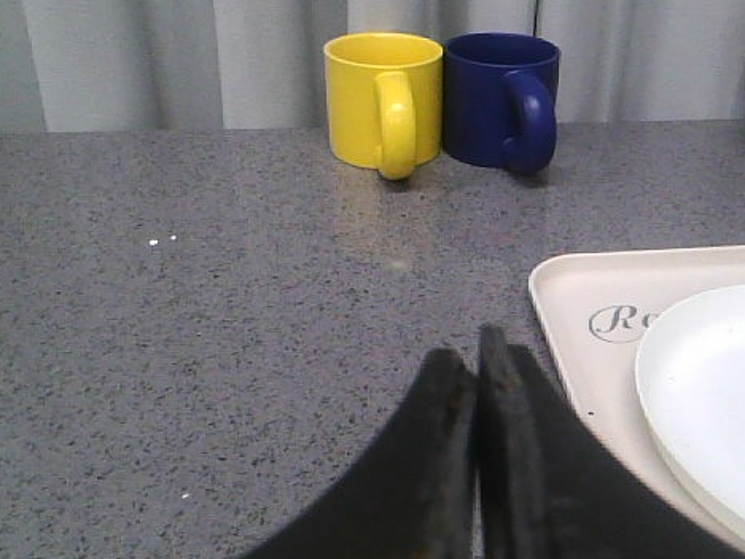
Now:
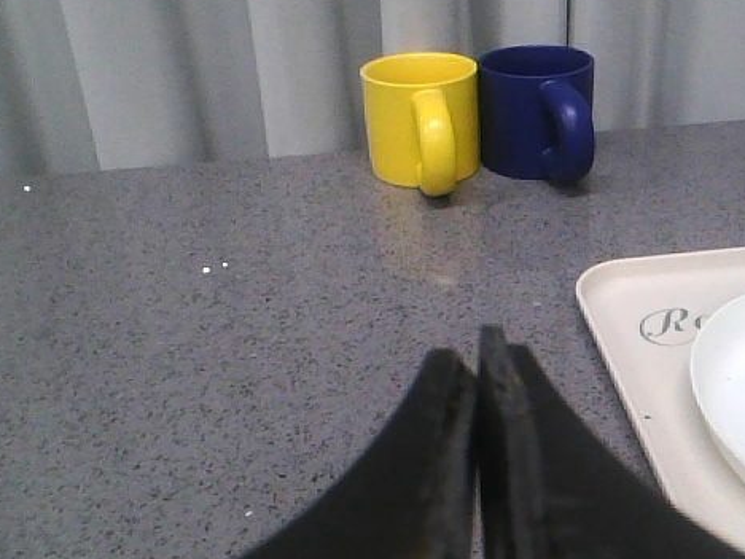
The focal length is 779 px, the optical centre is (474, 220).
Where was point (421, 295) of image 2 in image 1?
[373, 280]
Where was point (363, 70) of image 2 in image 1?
[327, 47]
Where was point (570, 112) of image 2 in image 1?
[534, 103]
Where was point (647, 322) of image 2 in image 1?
[596, 318]
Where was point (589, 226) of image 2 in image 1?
[546, 219]
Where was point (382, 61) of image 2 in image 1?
[347, 39]
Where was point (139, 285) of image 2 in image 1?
[82, 255]
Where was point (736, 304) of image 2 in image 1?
[684, 305]
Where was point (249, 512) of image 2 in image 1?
[185, 494]
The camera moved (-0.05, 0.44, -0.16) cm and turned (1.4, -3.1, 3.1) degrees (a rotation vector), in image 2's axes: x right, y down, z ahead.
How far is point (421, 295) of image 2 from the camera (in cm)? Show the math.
Match in image 1: (373, 280)
Lens distortion: small
Corrected for the turn = (373, 280) rotated by (-1.4, 3.1, -3.1) degrees = (419, 303)
Parallax in y = 303 - 295 = 8 px, too small to triangulate
Estimated depth ≈ 45.3 cm
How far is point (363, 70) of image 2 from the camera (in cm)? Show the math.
Match in image 1: (327, 47)
Lens distortion: small
Corrected for the turn = (327, 47) rotated by (-1.4, 3.1, -3.1) degrees = (362, 75)
Parallax in y = 75 - 70 = 5 px, too small to triangulate
Estimated depth ≈ 59.4 cm
